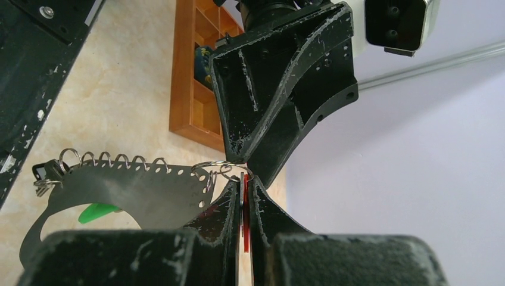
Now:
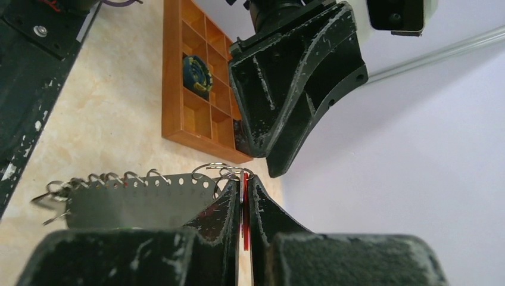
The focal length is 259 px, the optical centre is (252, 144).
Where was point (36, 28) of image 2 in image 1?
[42, 9]
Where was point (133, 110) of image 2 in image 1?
[141, 101]
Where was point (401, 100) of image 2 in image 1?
[414, 104]
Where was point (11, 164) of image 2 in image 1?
[11, 156]
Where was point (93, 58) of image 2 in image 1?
[102, 44]
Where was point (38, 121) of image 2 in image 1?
[41, 110]
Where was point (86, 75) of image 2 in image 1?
[93, 62]
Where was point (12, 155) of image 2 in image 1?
[12, 146]
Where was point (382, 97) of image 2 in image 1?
[394, 99]
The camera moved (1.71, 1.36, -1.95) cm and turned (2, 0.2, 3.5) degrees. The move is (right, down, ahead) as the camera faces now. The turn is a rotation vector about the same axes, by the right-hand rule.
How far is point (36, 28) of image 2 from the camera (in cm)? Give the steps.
Match in image 1: (42, 9)
Lens distortion: small
Corrected for the turn = (42, 9) rotated by (-2, -0.2, -3.5) degrees = (36, 33)
Disparity in y = 33 - 28 = 5 px, too small to triangulate
Estimated depth ≈ 31.5 cm
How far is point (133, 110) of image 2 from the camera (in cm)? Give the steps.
Match in image 1: (141, 101)
Lens distortion: small
Corrected for the turn = (141, 101) rotated by (-2, -0.2, -3.5) degrees = (138, 117)
Disparity in y = 117 - 110 = 7 px, too small to triangulate
Estimated depth ≈ 42.8 cm
